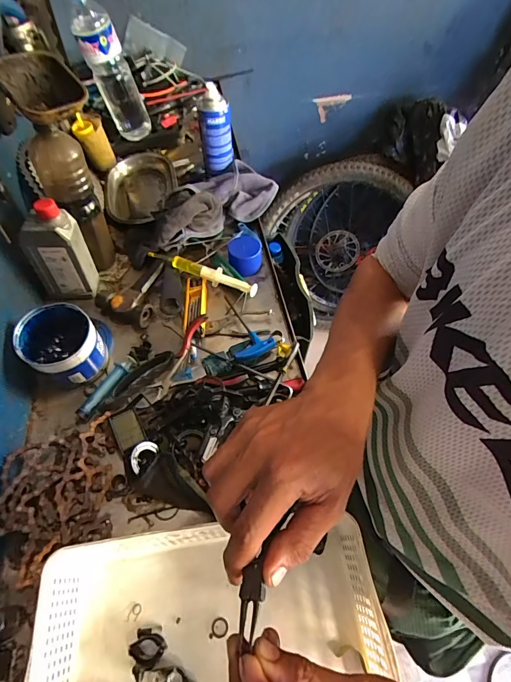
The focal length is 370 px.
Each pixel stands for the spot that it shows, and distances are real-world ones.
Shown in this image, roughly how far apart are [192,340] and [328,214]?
1026 millimetres

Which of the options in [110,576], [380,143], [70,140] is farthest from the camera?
[380,143]

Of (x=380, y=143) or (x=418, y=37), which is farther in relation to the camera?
(x=380, y=143)

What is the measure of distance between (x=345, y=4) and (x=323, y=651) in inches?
57.70

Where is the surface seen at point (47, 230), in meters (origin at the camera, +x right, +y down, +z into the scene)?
(-0.314, -0.166, 0.555)

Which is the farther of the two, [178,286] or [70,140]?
[178,286]

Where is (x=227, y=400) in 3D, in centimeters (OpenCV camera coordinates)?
(-4.1, 8.7, 54.1)

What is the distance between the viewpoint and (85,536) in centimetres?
45.4

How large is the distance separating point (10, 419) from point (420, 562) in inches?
20.47

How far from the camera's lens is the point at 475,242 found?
239mm

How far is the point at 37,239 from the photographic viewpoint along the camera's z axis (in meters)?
0.56

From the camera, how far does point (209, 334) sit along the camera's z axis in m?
0.63

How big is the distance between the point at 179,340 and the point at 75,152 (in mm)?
328

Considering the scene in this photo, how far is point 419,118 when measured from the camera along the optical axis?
1.22 metres

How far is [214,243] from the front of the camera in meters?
0.73

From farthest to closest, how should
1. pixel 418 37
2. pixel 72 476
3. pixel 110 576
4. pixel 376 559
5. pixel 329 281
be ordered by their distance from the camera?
pixel 329 281, pixel 418 37, pixel 72 476, pixel 110 576, pixel 376 559

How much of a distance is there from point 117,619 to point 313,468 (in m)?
0.34

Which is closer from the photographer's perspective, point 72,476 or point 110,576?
point 110,576

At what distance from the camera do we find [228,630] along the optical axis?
408mm

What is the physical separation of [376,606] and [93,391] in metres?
0.47

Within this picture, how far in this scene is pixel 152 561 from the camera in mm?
442

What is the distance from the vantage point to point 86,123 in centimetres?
78.9

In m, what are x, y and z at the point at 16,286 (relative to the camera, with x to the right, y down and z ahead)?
(-0.378, -0.086, 0.581)
